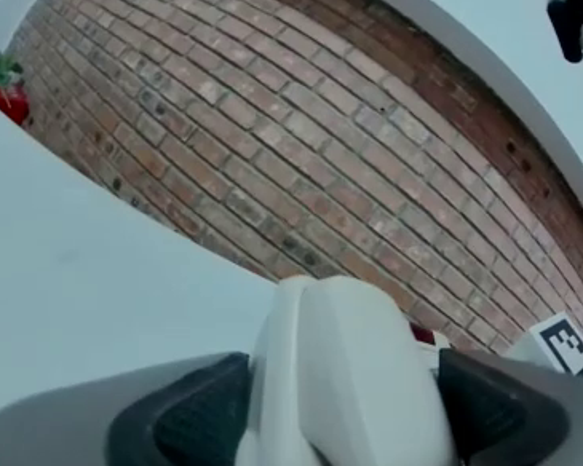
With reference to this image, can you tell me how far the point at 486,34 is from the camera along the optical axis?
33.2 centimetres

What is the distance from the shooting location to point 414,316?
0.54m

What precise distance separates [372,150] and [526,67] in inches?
16.97

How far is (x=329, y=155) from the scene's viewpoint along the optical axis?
1.778ft

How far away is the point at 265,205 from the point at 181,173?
235 millimetres

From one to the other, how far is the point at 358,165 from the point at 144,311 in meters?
0.49

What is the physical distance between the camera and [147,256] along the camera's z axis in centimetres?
26.4

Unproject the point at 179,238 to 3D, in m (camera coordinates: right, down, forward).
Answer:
(-0.158, 0.007, 0.337)

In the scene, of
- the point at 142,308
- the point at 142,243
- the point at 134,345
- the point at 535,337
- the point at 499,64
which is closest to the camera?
the point at 535,337

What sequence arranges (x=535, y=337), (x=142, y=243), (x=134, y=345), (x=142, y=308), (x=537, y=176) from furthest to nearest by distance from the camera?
1. (x=537, y=176)
2. (x=142, y=243)
3. (x=142, y=308)
4. (x=134, y=345)
5. (x=535, y=337)

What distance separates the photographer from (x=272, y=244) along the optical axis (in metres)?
0.57

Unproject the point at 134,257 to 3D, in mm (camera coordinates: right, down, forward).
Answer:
(-168, 25, 246)

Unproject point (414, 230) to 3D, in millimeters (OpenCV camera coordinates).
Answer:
(293, -7, 527)

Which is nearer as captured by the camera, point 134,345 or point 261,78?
point 134,345

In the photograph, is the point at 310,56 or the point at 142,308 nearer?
the point at 142,308

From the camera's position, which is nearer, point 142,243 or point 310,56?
point 142,243

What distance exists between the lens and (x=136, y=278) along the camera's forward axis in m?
0.23

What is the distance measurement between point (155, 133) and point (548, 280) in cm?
122.2

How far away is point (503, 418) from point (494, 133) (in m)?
0.72

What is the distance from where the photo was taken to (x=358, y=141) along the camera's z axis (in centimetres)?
53.0

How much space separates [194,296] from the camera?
265 millimetres

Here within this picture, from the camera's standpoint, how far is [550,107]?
320mm

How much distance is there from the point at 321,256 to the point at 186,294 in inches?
14.00
